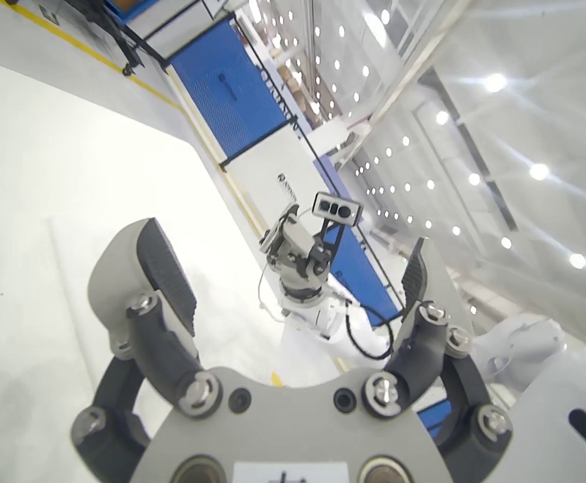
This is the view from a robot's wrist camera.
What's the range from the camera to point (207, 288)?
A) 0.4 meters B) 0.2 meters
A
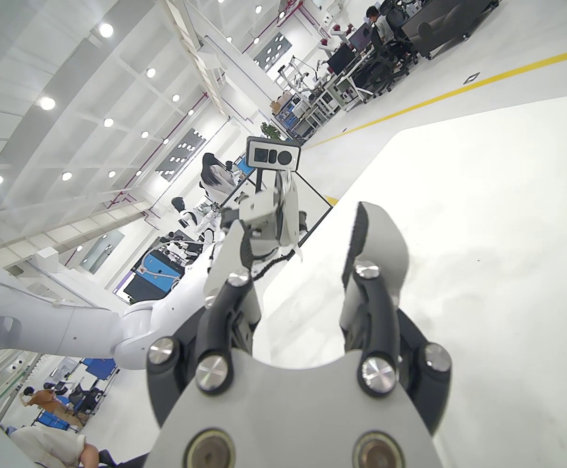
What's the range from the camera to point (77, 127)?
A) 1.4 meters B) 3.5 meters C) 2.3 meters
B
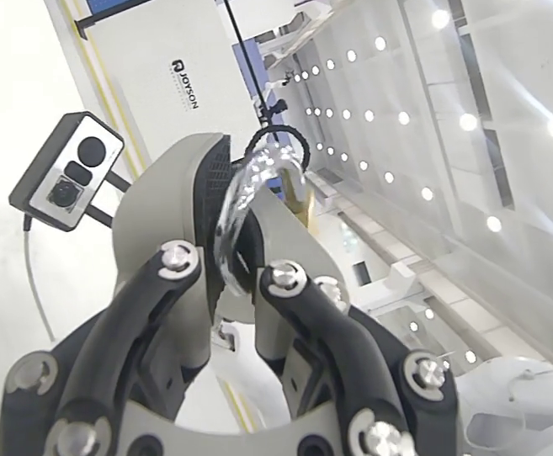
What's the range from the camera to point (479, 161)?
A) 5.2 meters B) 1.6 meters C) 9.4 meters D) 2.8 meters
A
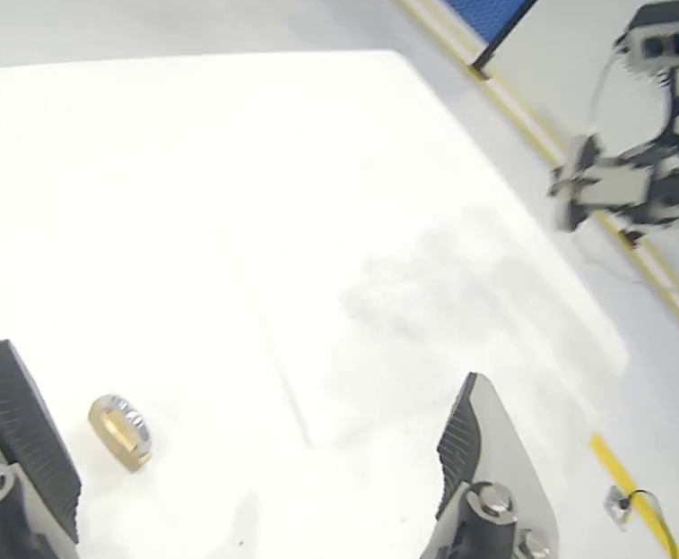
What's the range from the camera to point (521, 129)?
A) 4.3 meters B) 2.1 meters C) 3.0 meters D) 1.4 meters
C
